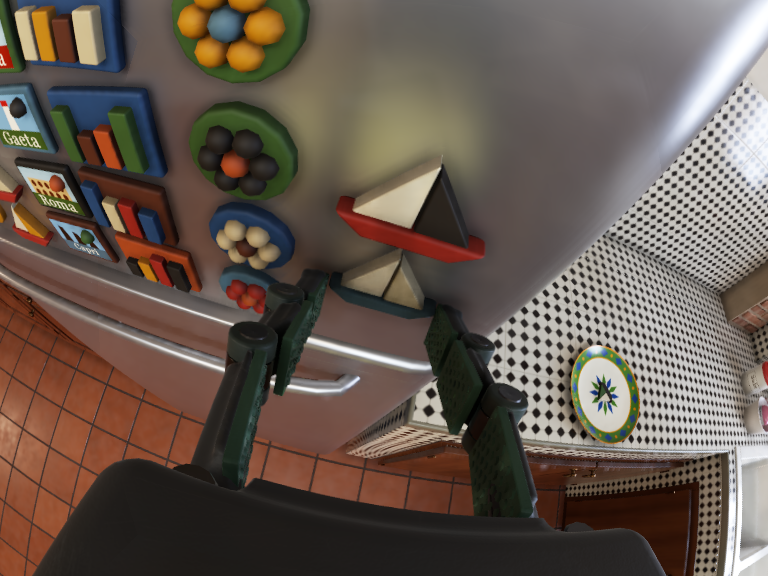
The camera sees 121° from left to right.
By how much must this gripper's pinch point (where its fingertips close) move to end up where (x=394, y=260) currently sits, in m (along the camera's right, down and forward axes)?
(0.007, -0.030, -0.014)

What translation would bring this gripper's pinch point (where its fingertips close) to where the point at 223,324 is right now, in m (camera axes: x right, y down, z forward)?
(-0.112, 0.008, 0.074)

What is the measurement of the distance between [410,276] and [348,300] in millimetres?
36

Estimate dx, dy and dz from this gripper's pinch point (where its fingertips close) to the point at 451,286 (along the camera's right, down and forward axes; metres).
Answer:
(0.036, -0.019, 0.008)

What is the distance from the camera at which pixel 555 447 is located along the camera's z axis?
651 mm

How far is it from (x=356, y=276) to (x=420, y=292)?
0.110ft

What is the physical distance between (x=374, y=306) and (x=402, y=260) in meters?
0.036

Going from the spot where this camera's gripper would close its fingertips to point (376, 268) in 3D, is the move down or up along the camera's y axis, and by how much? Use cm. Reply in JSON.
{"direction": "up", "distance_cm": 2.7}

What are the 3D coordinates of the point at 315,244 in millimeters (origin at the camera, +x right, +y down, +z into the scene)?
(-32, -20, 168)

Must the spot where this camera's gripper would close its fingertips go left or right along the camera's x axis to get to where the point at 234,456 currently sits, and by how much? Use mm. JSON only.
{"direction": "left", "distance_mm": 27}

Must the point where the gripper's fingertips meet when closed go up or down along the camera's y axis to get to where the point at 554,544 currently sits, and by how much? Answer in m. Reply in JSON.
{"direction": "down", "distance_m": 0.021}

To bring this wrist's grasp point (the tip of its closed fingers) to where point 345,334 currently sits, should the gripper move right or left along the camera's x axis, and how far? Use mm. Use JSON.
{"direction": "left", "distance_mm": 24}

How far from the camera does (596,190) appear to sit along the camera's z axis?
11.1 cm

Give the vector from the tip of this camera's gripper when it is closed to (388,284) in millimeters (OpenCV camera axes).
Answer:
(5, -20, 6)

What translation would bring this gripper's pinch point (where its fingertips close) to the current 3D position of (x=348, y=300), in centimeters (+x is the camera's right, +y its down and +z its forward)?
(-1.5, -1.2, 1.4)

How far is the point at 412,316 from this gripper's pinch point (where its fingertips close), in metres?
0.024

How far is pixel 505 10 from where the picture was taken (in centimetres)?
6.9

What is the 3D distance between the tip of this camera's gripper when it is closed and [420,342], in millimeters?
77

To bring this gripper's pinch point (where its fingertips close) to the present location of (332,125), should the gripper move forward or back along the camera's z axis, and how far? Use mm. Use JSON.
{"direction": "back", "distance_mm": 59}

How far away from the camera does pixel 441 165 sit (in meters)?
0.115
